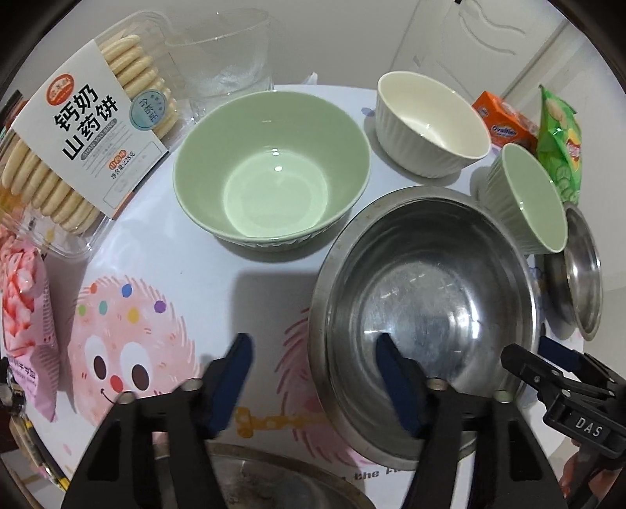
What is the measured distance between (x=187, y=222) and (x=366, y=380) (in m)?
0.17

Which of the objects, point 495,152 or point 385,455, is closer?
point 385,455

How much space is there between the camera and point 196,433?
0.05 m

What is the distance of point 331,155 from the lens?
0.576 feet

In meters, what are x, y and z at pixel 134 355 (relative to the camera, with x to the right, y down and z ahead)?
(-0.140, 0.063, 0.141)

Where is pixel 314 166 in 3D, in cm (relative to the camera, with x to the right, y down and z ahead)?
(0.0, -8.9, 18.5)

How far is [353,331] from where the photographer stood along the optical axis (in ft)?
0.51

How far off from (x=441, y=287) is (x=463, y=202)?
70 mm

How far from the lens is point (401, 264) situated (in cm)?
16.8

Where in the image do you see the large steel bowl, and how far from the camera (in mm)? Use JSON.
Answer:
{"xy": [426, 313], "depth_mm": 167}

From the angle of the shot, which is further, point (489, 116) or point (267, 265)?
point (489, 116)

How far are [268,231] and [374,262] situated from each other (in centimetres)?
7.8

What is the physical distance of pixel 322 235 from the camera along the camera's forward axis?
0.569 feet

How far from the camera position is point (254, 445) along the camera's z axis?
137 millimetres

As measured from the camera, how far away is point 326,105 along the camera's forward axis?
0.15 metres

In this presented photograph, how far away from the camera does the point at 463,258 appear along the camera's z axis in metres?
0.16

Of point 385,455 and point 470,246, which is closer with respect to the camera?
point 385,455

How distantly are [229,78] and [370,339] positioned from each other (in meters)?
0.22
